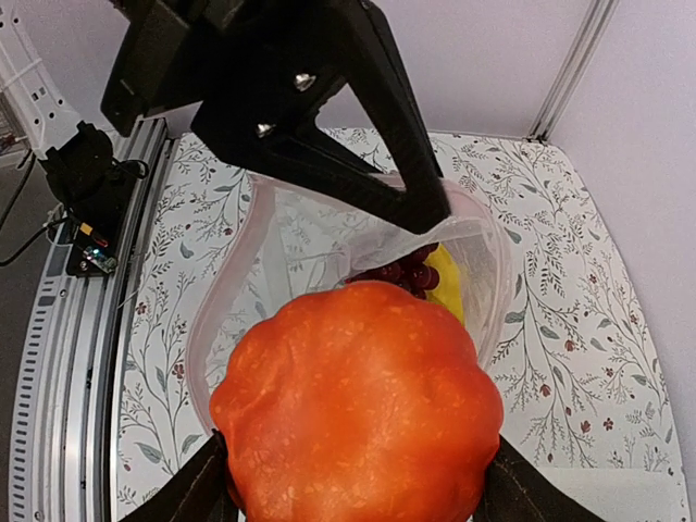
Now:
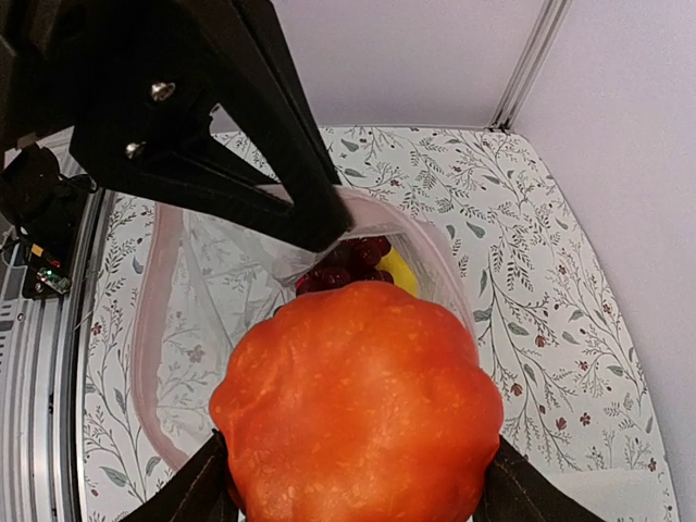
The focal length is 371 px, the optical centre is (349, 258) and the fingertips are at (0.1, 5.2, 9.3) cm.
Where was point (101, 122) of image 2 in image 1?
[240, 102]
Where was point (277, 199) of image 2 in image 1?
[387, 186]
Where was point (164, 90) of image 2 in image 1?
[306, 81]
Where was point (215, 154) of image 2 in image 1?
[326, 144]
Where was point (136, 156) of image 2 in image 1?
[265, 136]
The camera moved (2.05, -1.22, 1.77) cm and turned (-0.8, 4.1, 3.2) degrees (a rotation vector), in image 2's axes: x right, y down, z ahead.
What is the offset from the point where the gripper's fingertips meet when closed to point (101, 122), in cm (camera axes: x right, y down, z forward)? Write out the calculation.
Match in image 1: (240, 102)
Lens distortion: too large to triangulate
Depth ≈ 8.1 cm
Right of the camera ≈ -6.8 cm
Down from the camera ≈ -3.7 cm
From the fingertips = (right, down, depth) - fingertips = (-6.8, -3.7, 8.1) - (0.1, 5.2, 9.3) = (-6.9, -8.9, -1.2) cm
Between the fingers? no
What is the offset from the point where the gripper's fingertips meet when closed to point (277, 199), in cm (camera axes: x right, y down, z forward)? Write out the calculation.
Match in image 1: (387, 186)
Lens distortion: small
Corrected for the turn = (387, 186) rotated by (0.8, -4.1, -3.2) degrees = (356, 180)
Disparity in x = 356 - 277 = 79 px
Pixels from centre = 356 - 349 = 7 px
Depth = (focal length · move right - pixels from centre · move ahead) / disparity = (371 · 2.05 - 7 · 1.77) / 79 = (760.55 - 12.39) / 79 = 748.16 / 79 = 9.5 cm
Right of the camera = (x - centre x) · depth / focal length = (277 - 349) · 9.5 / 371 = -1.8 cm
Down from the camera = (y - centre y) · depth / focal length = (199 - 258) · 9.5 / 371 = -1.5 cm
From the fingertips = (right, down, depth) - fingertips = (-1.8, -1.5, 9.5) - (0.1, 5.2, 9.3) = (-1.9, -6.7, 0.2) cm
Between the fingers? no
